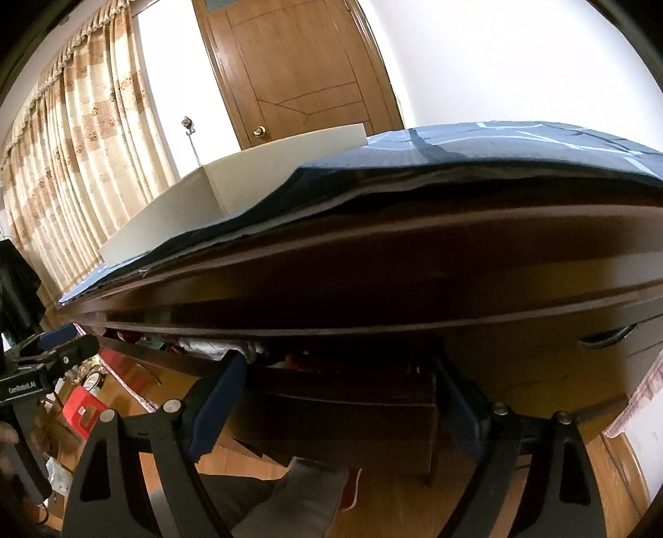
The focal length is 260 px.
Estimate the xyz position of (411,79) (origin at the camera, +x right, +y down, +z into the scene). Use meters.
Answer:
(0.372, -1.004, 0.897)

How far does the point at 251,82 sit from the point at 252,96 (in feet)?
0.284

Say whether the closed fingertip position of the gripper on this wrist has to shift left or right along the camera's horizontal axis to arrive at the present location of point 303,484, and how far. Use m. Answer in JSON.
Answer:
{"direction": "left", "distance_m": 0.052}

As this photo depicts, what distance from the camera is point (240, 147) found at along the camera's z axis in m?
1.171

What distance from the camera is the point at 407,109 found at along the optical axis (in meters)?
1.103

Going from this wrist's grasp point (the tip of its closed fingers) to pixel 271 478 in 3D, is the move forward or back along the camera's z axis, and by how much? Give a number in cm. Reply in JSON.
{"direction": "forward", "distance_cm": 45.9}

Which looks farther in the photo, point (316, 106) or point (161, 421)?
point (316, 106)

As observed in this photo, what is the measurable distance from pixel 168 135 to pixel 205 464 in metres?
1.628

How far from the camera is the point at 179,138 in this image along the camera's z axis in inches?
42.02

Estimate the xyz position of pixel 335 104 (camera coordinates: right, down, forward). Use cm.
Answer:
(0.3, -96.5, 110.5)

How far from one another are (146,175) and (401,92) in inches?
57.47

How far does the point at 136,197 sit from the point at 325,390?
5.309ft

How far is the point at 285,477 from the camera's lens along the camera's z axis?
36.0cm

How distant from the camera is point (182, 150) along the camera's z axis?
3.640ft

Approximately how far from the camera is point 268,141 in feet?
3.861

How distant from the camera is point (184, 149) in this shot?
1108 millimetres

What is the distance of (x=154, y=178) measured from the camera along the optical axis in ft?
3.385

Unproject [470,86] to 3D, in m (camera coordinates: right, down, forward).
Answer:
(0.445, -0.653, 0.552)

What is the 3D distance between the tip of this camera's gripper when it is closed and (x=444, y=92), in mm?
1076

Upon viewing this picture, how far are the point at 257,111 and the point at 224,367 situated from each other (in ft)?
4.667

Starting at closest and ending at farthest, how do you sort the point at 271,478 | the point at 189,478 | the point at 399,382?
1. the point at 189,478
2. the point at 399,382
3. the point at 271,478

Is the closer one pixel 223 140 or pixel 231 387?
pixel 231 387

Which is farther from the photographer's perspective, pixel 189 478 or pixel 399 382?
pixel 399 382

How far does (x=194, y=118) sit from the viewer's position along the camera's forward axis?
102.7 centimetres

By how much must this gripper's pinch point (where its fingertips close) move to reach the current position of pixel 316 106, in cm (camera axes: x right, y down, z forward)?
(-9.9, -98.6, 97.4)

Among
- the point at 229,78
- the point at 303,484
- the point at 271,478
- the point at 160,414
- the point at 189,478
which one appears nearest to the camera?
the point at 189,478

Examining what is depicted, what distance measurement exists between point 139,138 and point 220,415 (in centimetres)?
155.0
